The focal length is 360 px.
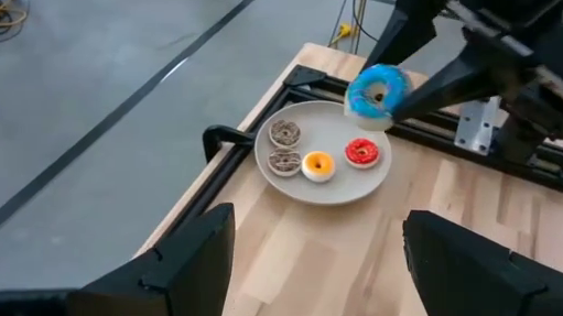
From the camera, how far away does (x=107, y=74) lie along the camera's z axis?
2.059m

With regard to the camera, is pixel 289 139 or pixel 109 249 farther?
pixel 109 249

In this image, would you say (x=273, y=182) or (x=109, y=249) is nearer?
(x=273, y=182)

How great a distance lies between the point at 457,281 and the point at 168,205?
1.504m

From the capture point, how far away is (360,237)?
459mm

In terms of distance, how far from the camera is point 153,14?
250.0 cm

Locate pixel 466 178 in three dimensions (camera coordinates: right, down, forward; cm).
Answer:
(27.3, 3.1, 51.7)

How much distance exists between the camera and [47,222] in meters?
1.434

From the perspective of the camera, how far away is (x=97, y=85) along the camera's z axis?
6.534 ft

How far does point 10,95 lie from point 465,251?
2.420 m

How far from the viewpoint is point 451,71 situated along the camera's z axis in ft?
0.731

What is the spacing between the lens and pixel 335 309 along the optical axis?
40.1 centimetres

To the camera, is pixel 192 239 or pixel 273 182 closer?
pixel 192 239

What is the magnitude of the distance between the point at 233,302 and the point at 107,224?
1.206 m

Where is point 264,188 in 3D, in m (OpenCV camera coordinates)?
(-0.023, 0.044, 0.509)

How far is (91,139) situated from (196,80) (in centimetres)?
62.4

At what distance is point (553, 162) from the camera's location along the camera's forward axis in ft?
1.699

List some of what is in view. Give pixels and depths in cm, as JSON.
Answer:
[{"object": "white plate", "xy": [359, 182], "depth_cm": 50.1}]
